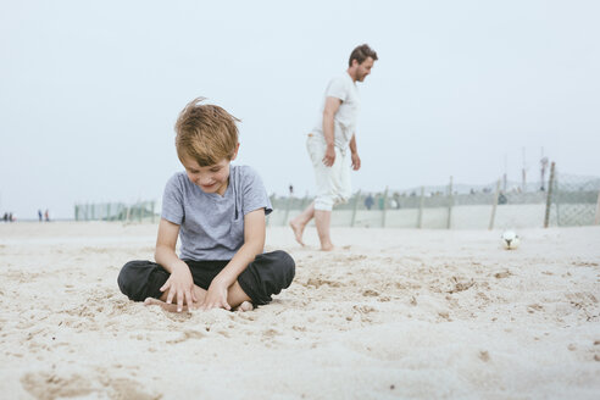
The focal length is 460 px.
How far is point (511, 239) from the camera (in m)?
4.26
